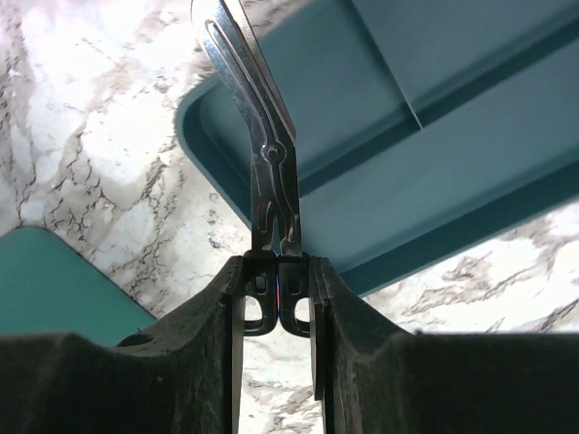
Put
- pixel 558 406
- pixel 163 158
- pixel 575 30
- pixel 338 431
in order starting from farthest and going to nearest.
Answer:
pixel 163 158 → pixel 575 30 → pixel 338 431 → pixel 558 406

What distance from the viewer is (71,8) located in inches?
7.68

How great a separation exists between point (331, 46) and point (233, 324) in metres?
0.154

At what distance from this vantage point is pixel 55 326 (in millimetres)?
231

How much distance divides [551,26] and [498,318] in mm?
197

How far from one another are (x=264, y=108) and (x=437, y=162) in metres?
0.145

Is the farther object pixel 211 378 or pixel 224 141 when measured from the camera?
pixel 224 141

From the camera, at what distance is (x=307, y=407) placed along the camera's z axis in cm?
34.9

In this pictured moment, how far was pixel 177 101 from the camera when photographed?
0.707 feet

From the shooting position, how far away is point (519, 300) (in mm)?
271

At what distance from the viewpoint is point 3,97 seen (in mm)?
221

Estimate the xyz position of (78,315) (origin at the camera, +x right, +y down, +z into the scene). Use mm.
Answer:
(-136, 63, 248)

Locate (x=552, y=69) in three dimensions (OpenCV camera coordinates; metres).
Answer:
(0.136, -0.076, 0.193)

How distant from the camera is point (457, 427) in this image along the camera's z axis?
1.16 inches

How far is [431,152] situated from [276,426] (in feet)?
0.971

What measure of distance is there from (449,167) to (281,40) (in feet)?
0.391

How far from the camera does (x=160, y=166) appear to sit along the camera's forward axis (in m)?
0.236

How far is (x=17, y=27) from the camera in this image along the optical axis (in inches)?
7.94

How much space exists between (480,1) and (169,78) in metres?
0.162

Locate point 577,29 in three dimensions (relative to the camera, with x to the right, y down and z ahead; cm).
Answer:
(13.7, -8.9, 17.8)

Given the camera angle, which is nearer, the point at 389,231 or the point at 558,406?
the point at 558,406

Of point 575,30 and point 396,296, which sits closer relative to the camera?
point 575,30

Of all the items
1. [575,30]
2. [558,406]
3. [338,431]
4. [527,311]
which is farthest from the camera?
[527,311]
